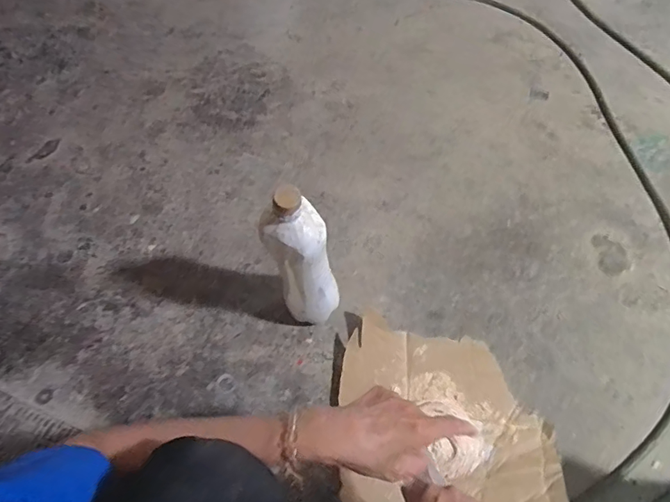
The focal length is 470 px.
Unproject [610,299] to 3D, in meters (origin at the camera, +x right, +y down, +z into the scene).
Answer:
(0.430, 0.076, 0.728)

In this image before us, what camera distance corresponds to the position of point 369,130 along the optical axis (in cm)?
92.9

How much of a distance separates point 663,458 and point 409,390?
33.7 cm

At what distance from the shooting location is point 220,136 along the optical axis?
0.92 meters

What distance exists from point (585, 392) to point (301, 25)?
3.108 ft

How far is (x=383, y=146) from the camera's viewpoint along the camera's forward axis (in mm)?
906

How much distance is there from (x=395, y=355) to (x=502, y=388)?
155 mm

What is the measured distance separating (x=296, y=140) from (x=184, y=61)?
0.35 meters

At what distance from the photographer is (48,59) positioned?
1.06 m

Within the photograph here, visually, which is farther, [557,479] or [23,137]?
[23,137]

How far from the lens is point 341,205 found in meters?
0.83

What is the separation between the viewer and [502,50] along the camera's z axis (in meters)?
1.00

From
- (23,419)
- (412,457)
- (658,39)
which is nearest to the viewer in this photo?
(412,457)

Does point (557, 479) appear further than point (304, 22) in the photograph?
No

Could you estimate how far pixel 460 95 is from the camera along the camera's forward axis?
3.135ft

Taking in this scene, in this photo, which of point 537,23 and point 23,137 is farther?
point 537,23

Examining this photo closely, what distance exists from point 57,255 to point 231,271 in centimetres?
30.2

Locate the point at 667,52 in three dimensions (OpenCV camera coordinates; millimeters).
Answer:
(714, -428, 1002)

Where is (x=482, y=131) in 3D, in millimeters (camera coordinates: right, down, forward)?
(286, -233, 908)

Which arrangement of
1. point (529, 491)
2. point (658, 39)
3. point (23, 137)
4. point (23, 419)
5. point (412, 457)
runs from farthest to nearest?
1. point (658, 39)
2. point (23, 137)
3. point (23, 419)
4. point (529, 491)
5. point (412, 457)

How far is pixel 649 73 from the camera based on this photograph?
3.236ft

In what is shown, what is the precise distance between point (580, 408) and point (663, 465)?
4.49 inches

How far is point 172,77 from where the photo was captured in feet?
3.31
